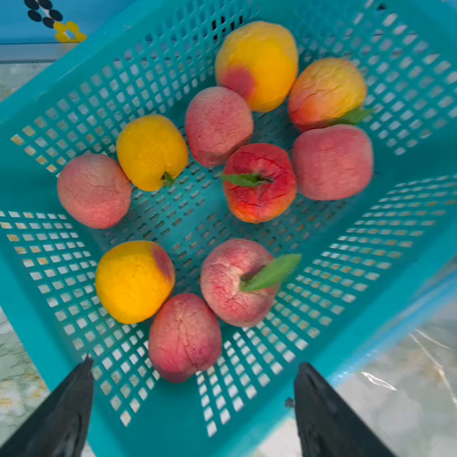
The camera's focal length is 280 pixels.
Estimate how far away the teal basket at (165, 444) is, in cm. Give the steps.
Real size ≈ 27.6 cm
Opposite edges: (119, 14), (367, 341)
Size in the image = √((367 - 119)² + (341 - 14)²) = 410 px
Depth = focal length × real size / size in the image = 280 × 27.6 / 410 = 18.8 cm
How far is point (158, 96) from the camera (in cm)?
30.0
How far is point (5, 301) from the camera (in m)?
0.179
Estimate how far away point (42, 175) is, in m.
0.259
